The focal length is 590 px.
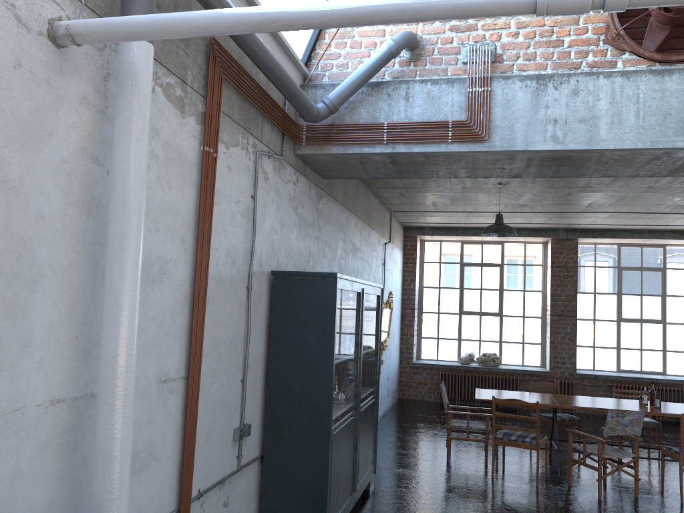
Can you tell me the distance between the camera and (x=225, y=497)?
421cm

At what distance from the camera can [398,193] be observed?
966cm

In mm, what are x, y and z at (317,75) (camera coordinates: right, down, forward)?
(-233, -1736, 5670)

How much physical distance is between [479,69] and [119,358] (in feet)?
13.6

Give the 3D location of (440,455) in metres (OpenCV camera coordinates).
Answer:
(1.38, 2.79, 8.28)

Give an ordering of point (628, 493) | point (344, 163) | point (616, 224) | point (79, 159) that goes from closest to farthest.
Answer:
point (79, 159) < point (344, 163) < point (628, 493) < point (616, 224)

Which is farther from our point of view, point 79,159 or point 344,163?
point 344,163

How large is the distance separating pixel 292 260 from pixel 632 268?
10.3 meters

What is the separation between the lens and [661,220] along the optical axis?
1112 cm

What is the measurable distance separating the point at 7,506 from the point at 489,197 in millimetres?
8490

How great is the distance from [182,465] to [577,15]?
4797mm

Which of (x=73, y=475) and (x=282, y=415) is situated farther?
(x=282, y=415)

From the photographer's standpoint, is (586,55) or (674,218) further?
(674,218)

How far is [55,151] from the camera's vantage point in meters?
2.46

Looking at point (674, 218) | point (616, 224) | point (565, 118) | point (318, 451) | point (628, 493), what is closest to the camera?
point (318, 451)

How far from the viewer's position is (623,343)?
43.1ft

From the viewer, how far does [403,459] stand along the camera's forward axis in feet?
26.2

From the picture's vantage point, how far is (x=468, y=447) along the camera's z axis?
8.84 m

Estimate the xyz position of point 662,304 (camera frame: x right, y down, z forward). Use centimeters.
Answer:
(703, 105, 1301)

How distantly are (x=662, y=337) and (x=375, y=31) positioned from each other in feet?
35.1

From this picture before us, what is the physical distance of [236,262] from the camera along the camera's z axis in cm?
431

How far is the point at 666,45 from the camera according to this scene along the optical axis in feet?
17.2

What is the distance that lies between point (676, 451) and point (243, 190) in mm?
5885
